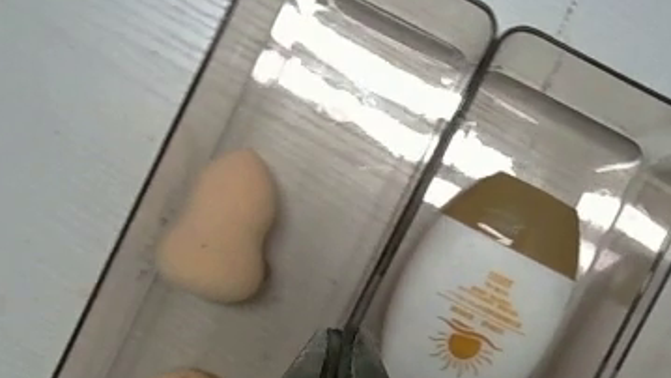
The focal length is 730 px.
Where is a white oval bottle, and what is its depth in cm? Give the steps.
Pixel: (483, 290)
Opposite edges: (407, 263), (548, 343)
Apparent size = √((548 - 407)² + (343 - 263)²) = 162 px
Physical size ≈ 6.0 cm
Depth = focal length · physical size / apparent size = 730 · 6.0 / 162 = 27.0 cm
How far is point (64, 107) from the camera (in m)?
0.284
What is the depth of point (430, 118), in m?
0.285
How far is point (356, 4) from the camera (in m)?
0.282
